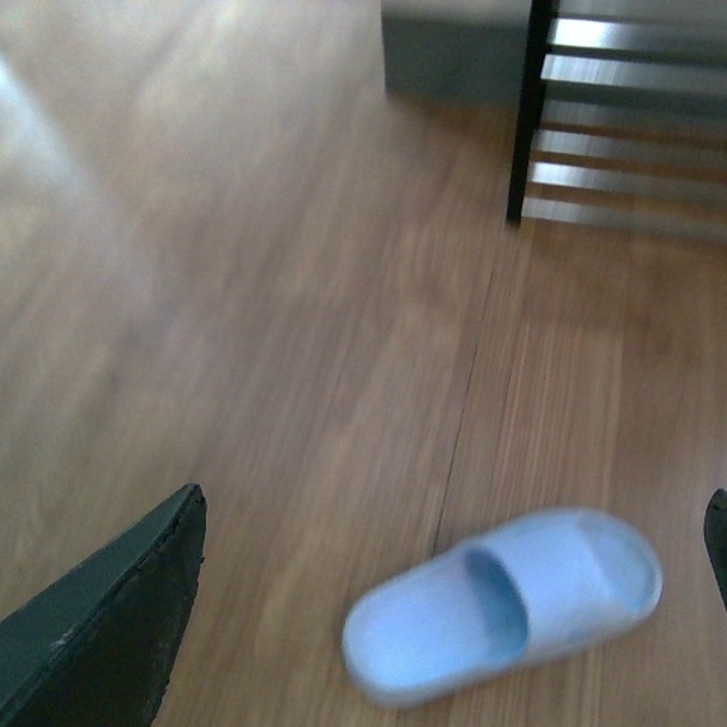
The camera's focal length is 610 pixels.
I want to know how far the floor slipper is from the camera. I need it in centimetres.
41.0

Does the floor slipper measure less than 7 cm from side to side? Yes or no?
no

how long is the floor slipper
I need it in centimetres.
24.6

